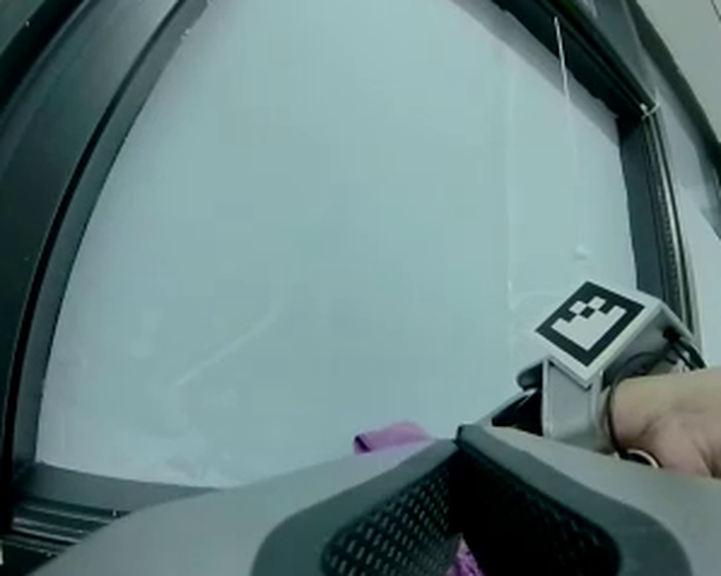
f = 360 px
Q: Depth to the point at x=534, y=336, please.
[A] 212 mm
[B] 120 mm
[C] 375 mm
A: A
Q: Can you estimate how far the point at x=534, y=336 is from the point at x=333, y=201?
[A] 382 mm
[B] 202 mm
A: B
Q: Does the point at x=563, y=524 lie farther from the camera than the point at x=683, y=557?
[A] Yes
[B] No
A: A
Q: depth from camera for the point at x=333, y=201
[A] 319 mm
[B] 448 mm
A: A
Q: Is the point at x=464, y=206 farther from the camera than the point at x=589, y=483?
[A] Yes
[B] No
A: A
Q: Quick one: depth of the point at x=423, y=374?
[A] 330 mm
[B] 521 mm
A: A
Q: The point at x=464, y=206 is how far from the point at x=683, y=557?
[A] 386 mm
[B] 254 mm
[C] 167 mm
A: A
